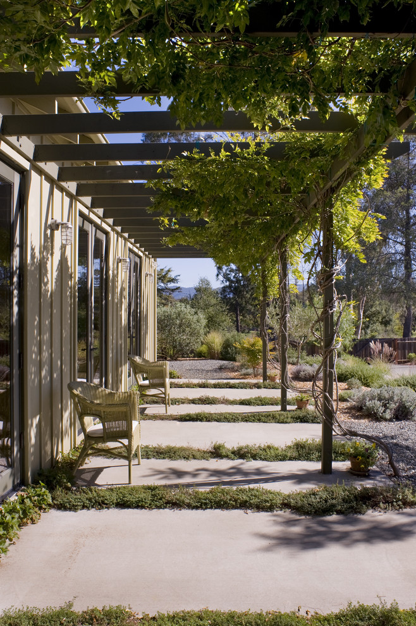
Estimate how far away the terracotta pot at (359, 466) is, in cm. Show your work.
Edge pixels: (349, 468), (370, 468)
Physical span ≈ 18.3 cm
Apparent span = 370 - 349 = 21 px
Focal length ≈ 470 px
Distance from the camera = focal length · physical span / apparent span = 470 · 18.3 / 21 = 409.6 cm
